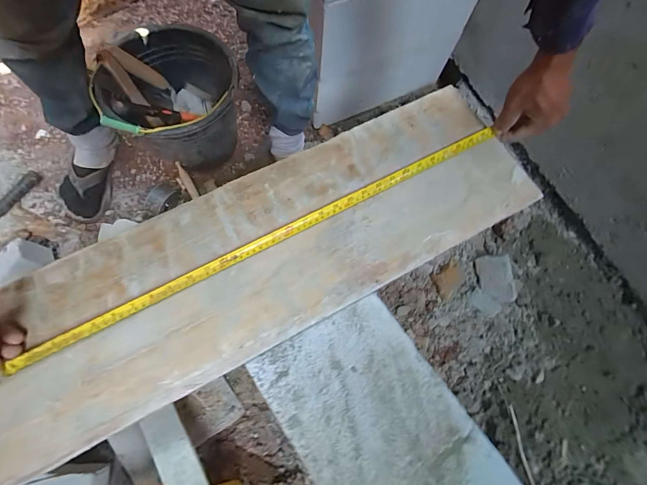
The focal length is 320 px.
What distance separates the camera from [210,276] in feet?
1.43

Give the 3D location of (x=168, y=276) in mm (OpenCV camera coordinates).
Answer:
(-214, 47, 434)

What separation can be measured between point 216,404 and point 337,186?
52.6 cm

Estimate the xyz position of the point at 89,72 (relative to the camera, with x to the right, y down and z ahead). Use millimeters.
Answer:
(-492, -357, 664)

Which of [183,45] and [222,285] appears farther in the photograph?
[183,45]

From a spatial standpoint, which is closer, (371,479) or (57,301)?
(371,479)

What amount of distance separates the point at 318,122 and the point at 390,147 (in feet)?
1.78

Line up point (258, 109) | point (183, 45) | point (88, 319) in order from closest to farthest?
point (88, 319), point (183, 45), point (258, 109)

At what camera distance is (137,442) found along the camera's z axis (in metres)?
0.67

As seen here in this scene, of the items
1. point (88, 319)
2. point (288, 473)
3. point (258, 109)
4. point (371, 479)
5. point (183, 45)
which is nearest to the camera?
point (371, 479)

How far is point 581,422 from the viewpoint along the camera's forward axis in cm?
68.6

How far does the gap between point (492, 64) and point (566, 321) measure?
2.290ft

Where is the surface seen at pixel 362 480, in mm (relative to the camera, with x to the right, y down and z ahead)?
(45, 277, 368)

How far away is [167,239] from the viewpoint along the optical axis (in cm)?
45.4

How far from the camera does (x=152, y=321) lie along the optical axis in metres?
0.41

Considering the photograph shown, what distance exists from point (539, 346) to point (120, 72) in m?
1.14

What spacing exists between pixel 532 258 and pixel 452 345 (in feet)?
1.12

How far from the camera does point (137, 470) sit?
644 mm

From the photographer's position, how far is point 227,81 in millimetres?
868

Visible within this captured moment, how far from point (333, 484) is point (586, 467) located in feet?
2.16

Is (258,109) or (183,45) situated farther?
(258,109)

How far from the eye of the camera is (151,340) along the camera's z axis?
40.3 centimetres

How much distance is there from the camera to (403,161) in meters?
0.49
